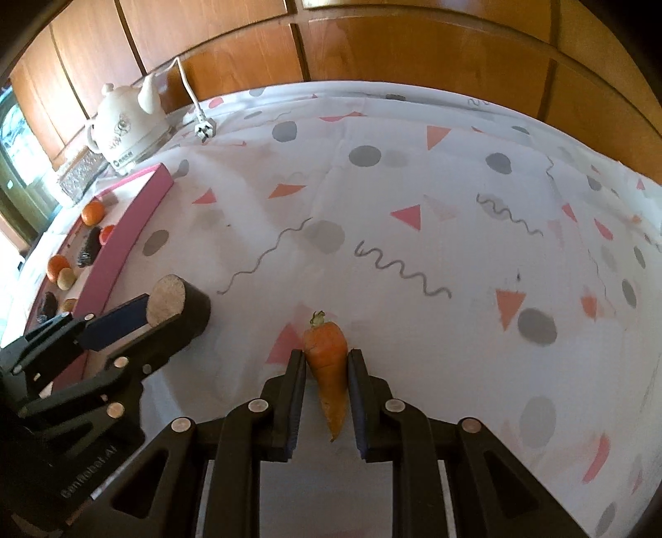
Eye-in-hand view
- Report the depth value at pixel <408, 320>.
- 13.6 centimetres
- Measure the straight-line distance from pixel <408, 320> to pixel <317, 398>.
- 6.5 centimetres
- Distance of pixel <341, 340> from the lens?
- 11.9 centimetres
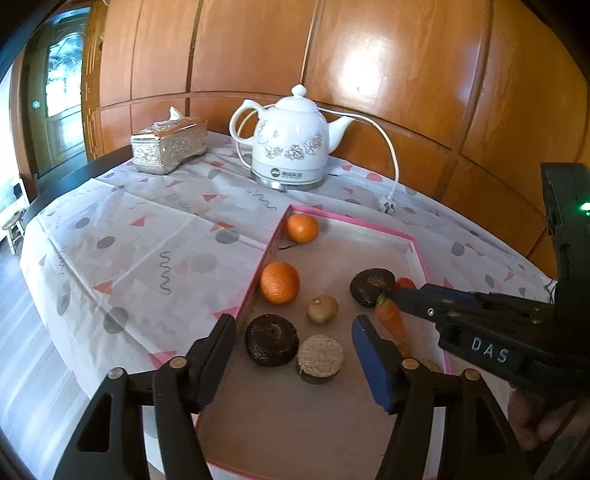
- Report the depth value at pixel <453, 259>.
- 33.6 centimetres
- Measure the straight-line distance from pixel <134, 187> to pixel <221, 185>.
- 19.2 centimetres
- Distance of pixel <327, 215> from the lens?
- 30.6 centimetres
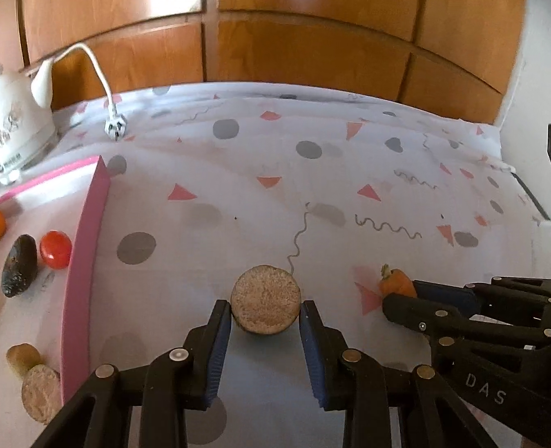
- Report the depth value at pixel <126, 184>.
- 20.9 centimetres
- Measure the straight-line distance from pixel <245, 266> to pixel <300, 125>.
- 20.8 centimetres
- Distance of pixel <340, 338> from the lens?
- 8.8 centimetres
